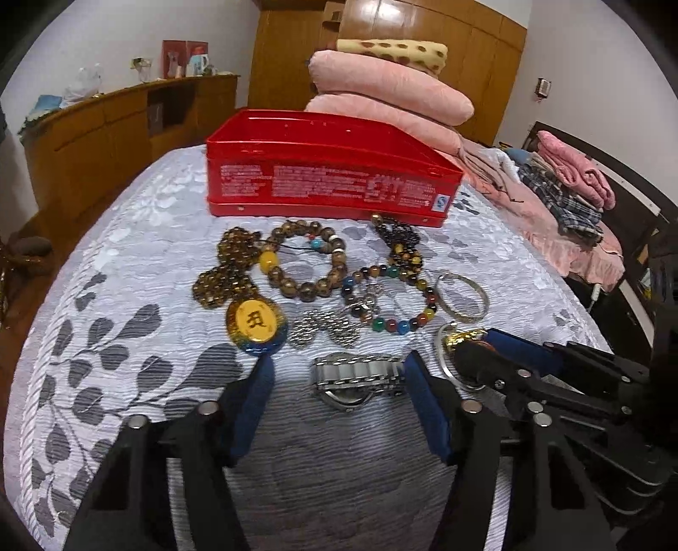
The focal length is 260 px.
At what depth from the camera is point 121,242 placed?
162 mm

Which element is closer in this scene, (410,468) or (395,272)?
(410,468)

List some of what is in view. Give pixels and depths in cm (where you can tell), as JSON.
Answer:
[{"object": "open red tin box", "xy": [331, 176], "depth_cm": 20.4}, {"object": "wooden cabinet", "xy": [106, 136]}, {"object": "multicoloured bead bracelet", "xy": [394, 297]}, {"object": "steel watch", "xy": [356, 377], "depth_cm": 11.6}, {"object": "yellow pendant", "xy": [254, 324], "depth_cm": 13.0}]

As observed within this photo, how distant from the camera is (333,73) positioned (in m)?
0.71

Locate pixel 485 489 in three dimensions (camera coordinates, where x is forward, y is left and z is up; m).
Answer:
(0.039, -0.034, -0.046)

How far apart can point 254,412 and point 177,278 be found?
116 mm

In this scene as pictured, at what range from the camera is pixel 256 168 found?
185 mm

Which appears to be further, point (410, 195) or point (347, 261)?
point (410, 195)

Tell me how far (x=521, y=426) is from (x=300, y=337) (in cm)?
11.3

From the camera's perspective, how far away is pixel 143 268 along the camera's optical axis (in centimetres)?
14.9

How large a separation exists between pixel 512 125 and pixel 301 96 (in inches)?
112.56

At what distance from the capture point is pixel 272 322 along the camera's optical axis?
0.14 meters

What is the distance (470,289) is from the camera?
200 mm

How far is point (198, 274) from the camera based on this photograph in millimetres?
157

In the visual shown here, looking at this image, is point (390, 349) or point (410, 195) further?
point (410, 195)

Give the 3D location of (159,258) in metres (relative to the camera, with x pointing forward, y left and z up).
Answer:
(0.159, 0.133, 0.022)

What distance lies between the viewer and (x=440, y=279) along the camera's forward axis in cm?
19.9

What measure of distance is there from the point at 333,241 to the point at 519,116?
349.6 cm
